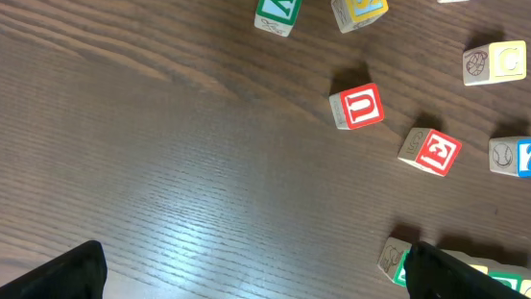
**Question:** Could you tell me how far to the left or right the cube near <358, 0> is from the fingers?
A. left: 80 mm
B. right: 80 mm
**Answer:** B.

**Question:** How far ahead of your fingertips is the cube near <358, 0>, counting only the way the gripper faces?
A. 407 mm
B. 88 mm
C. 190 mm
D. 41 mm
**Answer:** C.

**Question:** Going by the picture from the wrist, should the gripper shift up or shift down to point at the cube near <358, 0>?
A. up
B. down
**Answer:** A.

